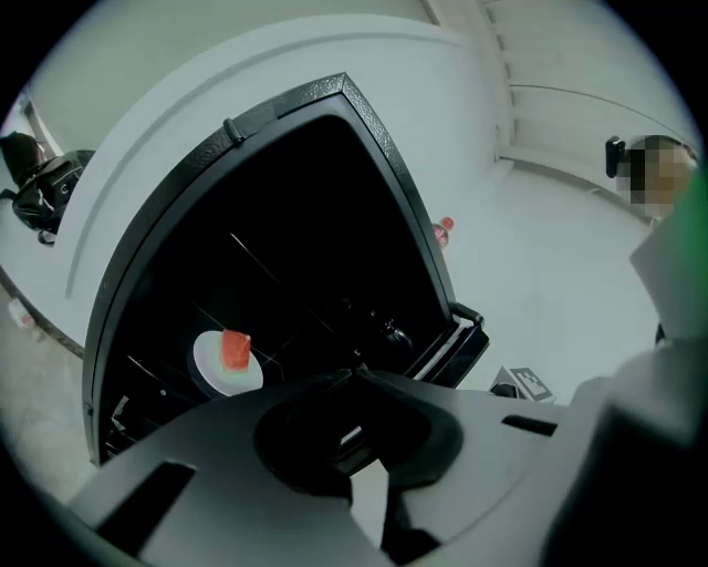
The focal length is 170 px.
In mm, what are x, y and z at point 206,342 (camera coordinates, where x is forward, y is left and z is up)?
(239, 272, -105)

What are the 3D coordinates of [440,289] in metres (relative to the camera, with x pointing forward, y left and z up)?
(0.218, -0.121, -0.005)

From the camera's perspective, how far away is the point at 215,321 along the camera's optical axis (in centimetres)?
33.3

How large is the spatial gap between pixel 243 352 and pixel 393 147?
0.377 metres

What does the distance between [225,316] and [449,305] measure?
18.75 inches

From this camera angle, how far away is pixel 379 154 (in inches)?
4.93

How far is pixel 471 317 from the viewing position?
0.792 feet

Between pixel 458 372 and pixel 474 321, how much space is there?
0.284 ft

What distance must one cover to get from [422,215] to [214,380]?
1.241 ft

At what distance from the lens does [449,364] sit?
0.737 feet

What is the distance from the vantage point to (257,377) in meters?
0.294

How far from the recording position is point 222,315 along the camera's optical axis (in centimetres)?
33.9

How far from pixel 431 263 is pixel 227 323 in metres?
0.456

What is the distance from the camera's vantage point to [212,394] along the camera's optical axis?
0.628ft

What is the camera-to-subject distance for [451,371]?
0.221 metres

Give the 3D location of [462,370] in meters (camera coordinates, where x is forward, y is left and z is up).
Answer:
(0.220, -0.171, -0.134)

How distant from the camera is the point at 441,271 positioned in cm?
20.7
